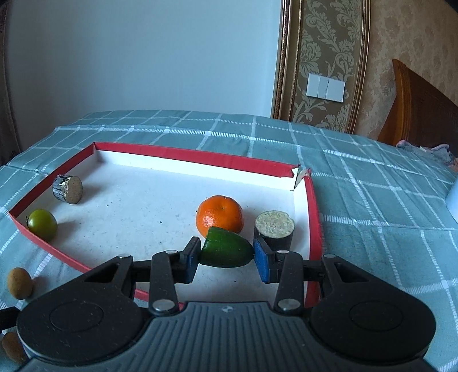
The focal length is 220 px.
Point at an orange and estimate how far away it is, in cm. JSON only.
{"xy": [218, 211], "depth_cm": 18.3}
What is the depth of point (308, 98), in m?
0.72
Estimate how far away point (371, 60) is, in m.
0.67
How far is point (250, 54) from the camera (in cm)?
67.8
